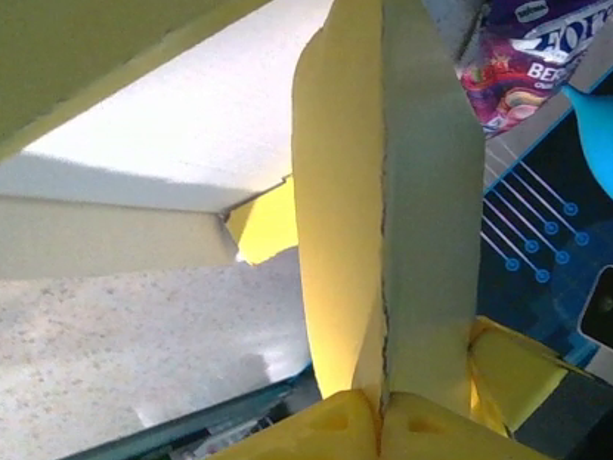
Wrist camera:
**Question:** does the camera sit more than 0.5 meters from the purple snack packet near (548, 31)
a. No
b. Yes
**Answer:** a. No

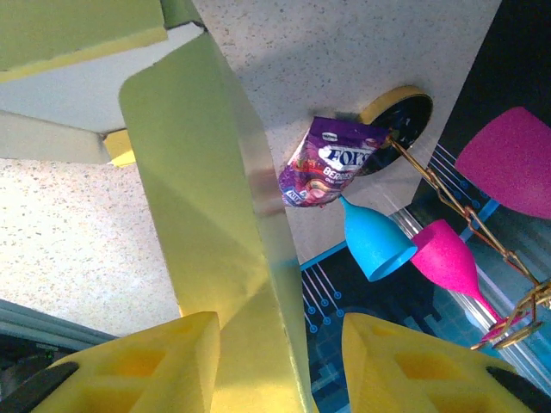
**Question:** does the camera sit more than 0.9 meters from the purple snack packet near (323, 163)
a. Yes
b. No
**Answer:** b. No

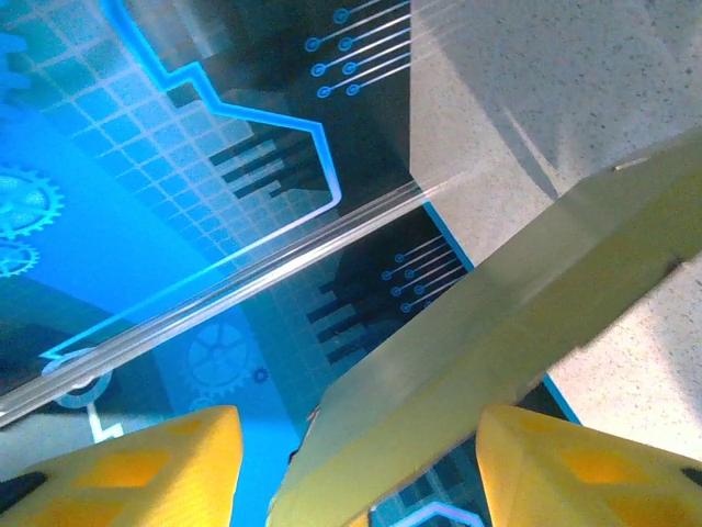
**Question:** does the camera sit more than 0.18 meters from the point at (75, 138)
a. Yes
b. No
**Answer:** a. Yes

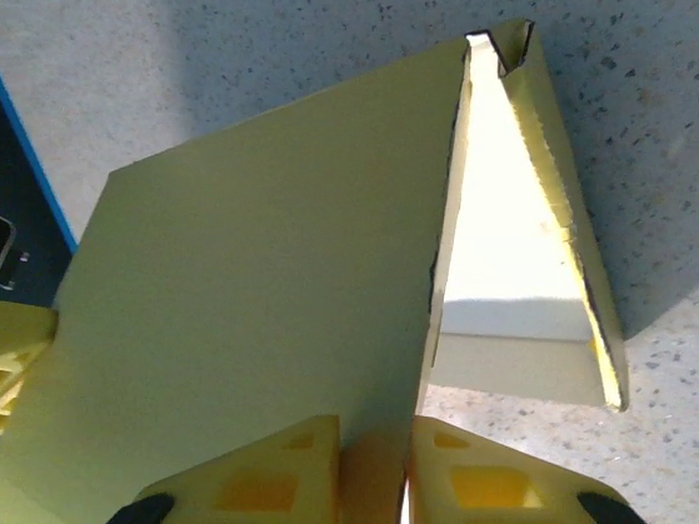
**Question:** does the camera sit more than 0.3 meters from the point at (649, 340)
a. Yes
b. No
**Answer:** b. No

